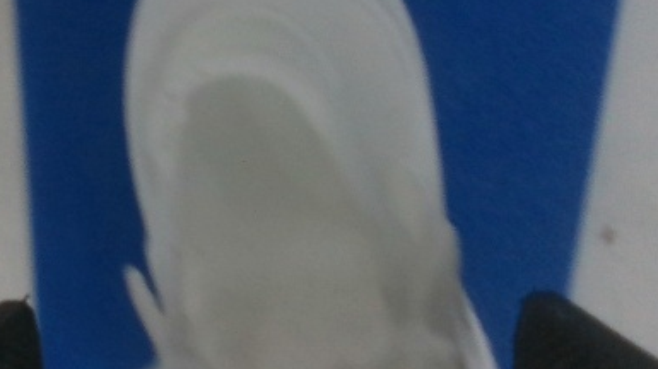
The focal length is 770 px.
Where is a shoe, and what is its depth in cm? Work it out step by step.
Location: (286, 180)
Edges: (135, 187), (443, 187)
Size in pixels = 443 − 135 = 308 px
Physical size ≈ 5.6 cm
Distance = focal length × physical size ÷ size in pixels = 770 × 5.6 ÷ 308 = 14.0 cm
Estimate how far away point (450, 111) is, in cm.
13.5
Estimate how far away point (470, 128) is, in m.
0.136
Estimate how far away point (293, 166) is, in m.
0.136
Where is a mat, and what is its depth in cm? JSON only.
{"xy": [82, 26], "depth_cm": 13.6}
